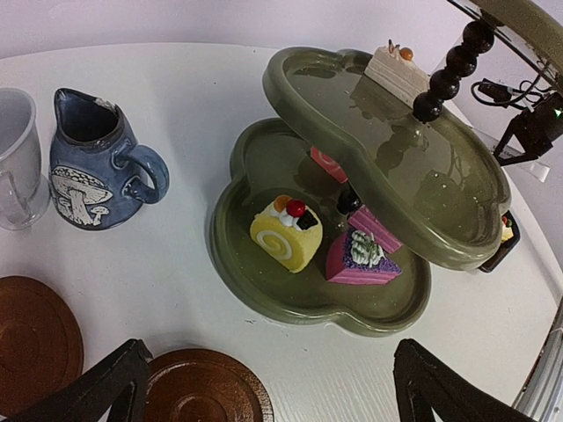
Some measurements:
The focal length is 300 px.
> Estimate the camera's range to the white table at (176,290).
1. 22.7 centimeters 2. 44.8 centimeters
1
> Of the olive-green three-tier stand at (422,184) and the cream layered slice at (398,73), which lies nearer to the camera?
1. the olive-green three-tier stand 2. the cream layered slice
1
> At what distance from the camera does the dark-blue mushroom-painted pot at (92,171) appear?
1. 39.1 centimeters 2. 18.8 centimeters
2
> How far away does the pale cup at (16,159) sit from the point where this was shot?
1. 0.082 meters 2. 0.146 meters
2
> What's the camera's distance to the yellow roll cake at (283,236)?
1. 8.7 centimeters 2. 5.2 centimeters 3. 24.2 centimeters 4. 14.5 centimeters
3
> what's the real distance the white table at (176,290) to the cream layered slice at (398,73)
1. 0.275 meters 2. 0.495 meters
1
